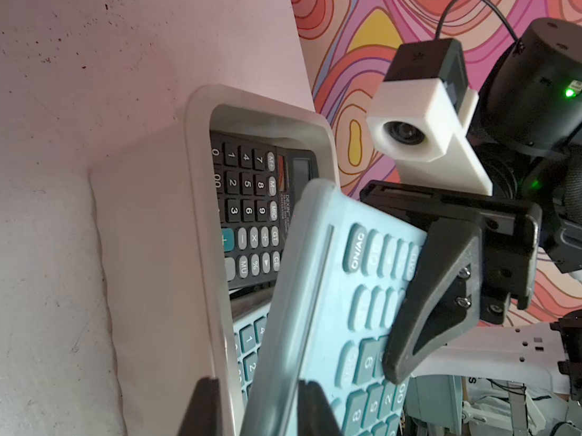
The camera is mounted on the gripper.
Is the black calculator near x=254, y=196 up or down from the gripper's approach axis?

Down

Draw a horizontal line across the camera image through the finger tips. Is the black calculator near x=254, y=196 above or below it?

Above

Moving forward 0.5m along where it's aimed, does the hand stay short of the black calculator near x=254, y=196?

No

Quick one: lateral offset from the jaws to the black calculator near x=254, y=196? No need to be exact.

0.02m left

